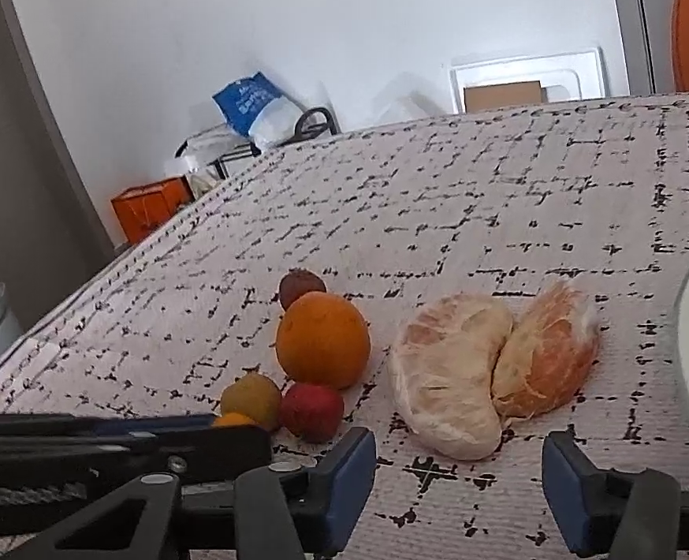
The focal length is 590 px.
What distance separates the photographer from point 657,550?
0.061 meters

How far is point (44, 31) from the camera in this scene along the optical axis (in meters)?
2.387

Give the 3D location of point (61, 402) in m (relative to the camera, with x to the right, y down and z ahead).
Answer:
(-0.174, 0.070, 0.321)

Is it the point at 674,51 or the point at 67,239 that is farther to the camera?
the point at 67,239

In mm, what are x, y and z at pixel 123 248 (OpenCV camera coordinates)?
(-1116, -159, 2808)

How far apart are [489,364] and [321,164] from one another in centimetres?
36.1

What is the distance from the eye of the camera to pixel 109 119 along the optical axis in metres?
2.545

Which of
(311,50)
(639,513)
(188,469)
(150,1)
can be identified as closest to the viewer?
(639,513)

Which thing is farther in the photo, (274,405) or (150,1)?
(150,1)

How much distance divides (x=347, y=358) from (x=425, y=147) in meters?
0.293

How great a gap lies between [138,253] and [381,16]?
1510 mm

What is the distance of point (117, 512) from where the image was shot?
8.2cm

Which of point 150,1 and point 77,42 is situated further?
point 77,42

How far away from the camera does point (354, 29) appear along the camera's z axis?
181.3cm

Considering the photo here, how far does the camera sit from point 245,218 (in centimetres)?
47.9

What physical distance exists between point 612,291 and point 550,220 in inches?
2.91

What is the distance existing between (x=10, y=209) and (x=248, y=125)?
1338 millimetres

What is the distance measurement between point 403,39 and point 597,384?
1.761 m

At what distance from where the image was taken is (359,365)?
0.783 feet

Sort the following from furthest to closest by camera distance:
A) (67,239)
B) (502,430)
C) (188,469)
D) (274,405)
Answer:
(67,239) > (274,405) > (502,430) > (188,469)

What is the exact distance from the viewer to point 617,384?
0.628 feet

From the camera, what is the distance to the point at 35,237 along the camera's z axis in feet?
8.283

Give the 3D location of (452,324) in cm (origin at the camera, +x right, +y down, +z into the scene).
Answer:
(4.3, 1.8, 23.4)
